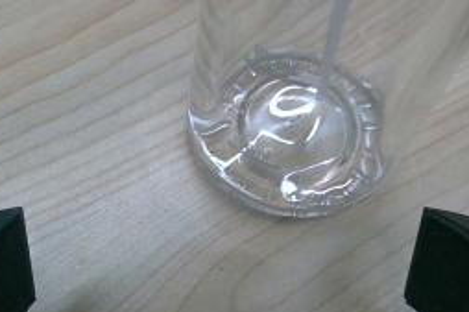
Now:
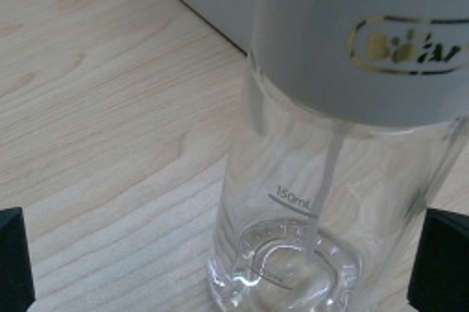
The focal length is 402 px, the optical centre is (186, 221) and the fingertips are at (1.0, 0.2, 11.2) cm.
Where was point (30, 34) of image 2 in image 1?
out of view
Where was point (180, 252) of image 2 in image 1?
[152, 97]
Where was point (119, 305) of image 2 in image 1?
[74, 162]
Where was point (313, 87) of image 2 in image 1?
out of view
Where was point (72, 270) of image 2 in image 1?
[17, 121]
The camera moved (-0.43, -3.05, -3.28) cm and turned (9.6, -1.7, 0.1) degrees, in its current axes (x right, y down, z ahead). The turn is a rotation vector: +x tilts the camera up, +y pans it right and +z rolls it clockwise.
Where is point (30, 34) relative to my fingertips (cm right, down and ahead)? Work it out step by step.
Match in image 1: out of view, so can't triangulate
Depth ≈ 26.7 cm
Right of the camera ≈ -10.5 cm
Down from the camera ≈ -12.6 cm
From the fingertips = (right, down, depth) - fingertips = (-10.5, -12.6, 26.7) - (1.0, 0.2, 11.2) = (-11.5, -12.8, 15.5) cm
Would the fingertips close on that exact spot? no
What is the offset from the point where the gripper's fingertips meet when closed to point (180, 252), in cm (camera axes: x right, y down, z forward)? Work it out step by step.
Match in image 1: (152, 97)
Lens distortion: small
Without the rotation = (152, 97) rotated by (-9.6, 1.7, -0.1) degrees = (165, 168)
Parallax in y = 168 - 252 = -84 px
Pixels from centre = 168 - 221 = -53 px
Depth = (focal length · move down - pixels from centre · move ahead) / parallax = (402 · (-3.05) - (-53) · (-3.28)) / (-84) = (-1226.1 - 173.84) / (-84) = -1399.94 / (-84) = 16.7 cm
Right of the camera = (x - centre x) · depth / focal length = (180 - 186) · 16.7 / 402 = -0.2 cm
Down from the camera = (y - centre y) · depth / focal length = (252 - 221) · 16.7 / 402 = 1.3 cm
From the fingertips = (right, down, depth) - fingertips = (-0.2, 1.3, 16.7) - (1.0, 0.2, 11.2) = (-1.2, 1.1, 5.5) cm
Would the fingertips close on that exact spot? no
